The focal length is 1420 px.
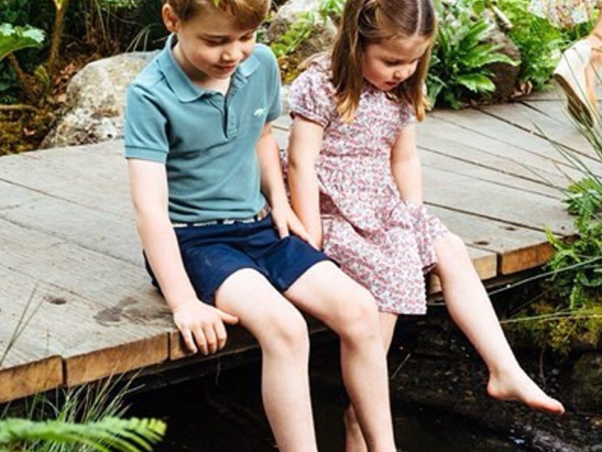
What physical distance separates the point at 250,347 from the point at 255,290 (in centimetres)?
22

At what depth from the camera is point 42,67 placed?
6247 mm

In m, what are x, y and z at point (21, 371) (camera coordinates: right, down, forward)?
(-0.61, 0.32, 3.12)

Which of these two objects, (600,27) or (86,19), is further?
(86,19)

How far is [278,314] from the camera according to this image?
10.8 ft

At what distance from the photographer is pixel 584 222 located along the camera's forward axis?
4.23 m

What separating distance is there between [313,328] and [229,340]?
1.26 feet

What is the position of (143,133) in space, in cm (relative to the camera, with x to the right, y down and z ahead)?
(-37, -21, 333)

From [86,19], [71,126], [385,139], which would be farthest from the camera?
[86,19]

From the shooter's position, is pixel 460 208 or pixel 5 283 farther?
pixel 460 208

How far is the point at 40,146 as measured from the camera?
593 centimetres

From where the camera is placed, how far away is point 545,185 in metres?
4.81

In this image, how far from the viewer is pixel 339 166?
150 inches

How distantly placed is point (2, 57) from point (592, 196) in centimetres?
265

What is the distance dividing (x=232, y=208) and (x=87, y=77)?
7.87 ft

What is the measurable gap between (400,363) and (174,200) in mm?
1164

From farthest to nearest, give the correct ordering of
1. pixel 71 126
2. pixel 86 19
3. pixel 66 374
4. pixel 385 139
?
pixel 86 19 → pixel 71 126 → pixel 385 139 → pixel 66 374

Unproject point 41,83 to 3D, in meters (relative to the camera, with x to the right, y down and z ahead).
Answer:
(-1.13, -0.62, 6.25)

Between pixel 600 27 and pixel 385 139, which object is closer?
pixel 385 139

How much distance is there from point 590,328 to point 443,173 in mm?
1051

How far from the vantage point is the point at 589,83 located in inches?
215

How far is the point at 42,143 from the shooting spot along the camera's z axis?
19.5ft

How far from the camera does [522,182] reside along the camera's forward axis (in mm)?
4838
